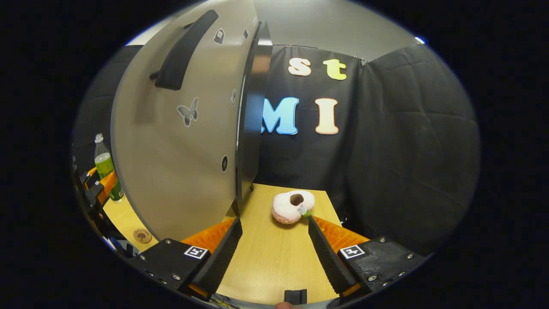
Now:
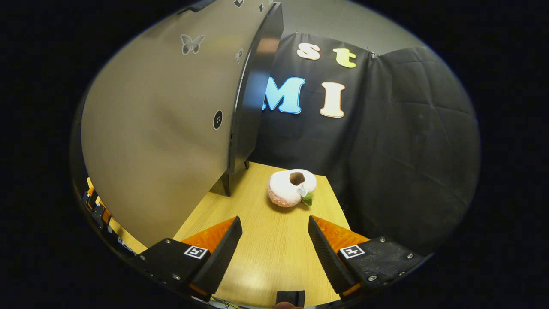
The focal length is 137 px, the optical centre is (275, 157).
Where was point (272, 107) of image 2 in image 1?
[270, 129]
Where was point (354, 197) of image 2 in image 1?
[354, 206]
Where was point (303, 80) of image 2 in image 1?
[297, 100]
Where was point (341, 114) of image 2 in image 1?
[336, 130]
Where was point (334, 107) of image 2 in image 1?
[328, 124]
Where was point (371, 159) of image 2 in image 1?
[367, 170]
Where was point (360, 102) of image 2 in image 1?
[354, 115]
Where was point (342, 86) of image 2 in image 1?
[335, 101]
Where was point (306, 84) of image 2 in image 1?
[300, 103]
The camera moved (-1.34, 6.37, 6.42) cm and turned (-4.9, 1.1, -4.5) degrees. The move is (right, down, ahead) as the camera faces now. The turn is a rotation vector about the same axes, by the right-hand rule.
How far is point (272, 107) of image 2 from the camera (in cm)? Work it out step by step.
Same point in image 1: (270, 129)
Lens distortion: too large to triangulate
Estimated depth ≈ 77.2 cm
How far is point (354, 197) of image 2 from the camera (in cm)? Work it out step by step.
Same point in image 1: (354, 206)
Lens distortion: too large to triangulate
Estimated depth ≈ 73.1 cm
